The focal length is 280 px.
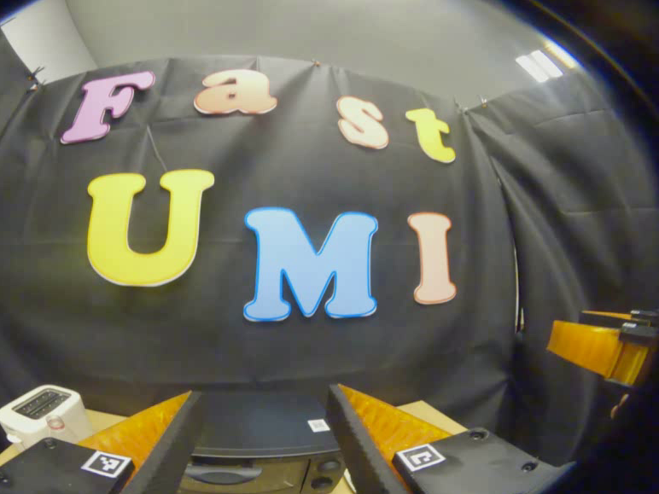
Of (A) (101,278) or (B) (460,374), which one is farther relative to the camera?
(B) (460,374)

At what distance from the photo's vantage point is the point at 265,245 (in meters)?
0.689

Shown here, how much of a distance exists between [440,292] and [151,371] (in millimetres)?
906

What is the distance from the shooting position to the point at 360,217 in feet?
2.668

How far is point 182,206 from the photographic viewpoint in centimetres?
62.6

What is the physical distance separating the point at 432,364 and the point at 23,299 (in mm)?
1322

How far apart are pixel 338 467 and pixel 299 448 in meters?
0.081

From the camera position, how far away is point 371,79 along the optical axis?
0.997 meters

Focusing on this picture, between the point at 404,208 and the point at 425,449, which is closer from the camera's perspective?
the point at 425,449

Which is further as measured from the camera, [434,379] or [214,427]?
[434,379]

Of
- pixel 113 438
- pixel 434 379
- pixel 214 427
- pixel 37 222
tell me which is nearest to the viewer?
pixel 113 438

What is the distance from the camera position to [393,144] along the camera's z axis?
0.933 m

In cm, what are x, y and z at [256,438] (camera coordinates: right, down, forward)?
(-9.3, 34.7, 32.5)

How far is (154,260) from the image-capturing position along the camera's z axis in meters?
0.567

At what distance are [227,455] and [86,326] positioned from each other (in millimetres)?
541

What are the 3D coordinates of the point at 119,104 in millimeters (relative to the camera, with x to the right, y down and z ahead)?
(-664, -603, 613)

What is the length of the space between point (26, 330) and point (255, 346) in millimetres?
707

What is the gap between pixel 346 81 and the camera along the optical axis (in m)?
0.941

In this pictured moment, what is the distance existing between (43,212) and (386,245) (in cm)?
104.8

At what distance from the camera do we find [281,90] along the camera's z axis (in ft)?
2.679

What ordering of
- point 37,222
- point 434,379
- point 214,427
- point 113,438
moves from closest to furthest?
point 113,438
point 214,427
point 37,222
point 434,379

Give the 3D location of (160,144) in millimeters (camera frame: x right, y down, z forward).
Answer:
(-472, -364, 642)

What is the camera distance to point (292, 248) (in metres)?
0.714
